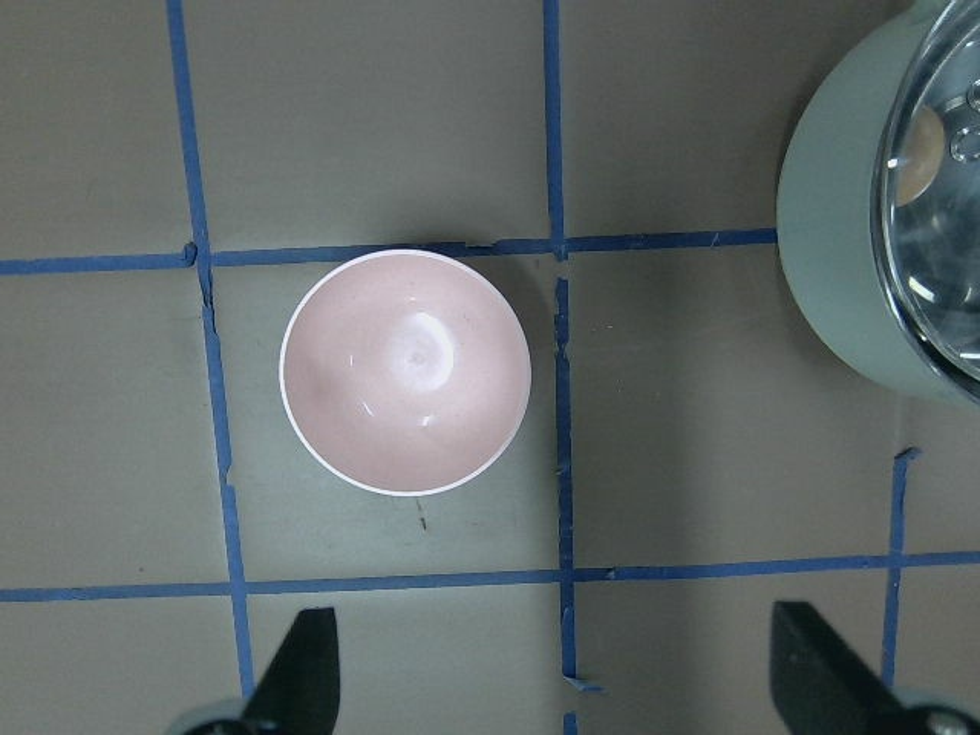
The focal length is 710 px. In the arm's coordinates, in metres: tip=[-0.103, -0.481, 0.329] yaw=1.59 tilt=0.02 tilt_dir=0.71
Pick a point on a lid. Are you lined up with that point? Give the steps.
Lid: at (927, 190)
Where the gripper would land: (513, 407)
Error right in the picture ≈ 0.251 m
Error up in the picture ≈ 0.125 m
Picture right, in the arm's axes = (cos(yaw), sin(yaw)) = (cos(1.59), sin(1.59)) = (-0.019, 1.000)
Picture up, in the arm's axes = (-sin(yaw), cos(yaw)) = (-1.000, -0.019)
Move = error right * picture right + error up * picture up = 0.251 * (-0.019, 1.000) + 0.125 * (-1.000, -0.019) = (-0.130, 0.249) m
New position = tip + move = (-0.103, -0.481) + (-0.130, 0.249) = (-0.233, -0.232) m
Distance to move = sqrt((-0.130)^2 + 0.249^2) = 0.281 m
Lined up (within 0.02 m)? 0.281 >= 0.02, so no
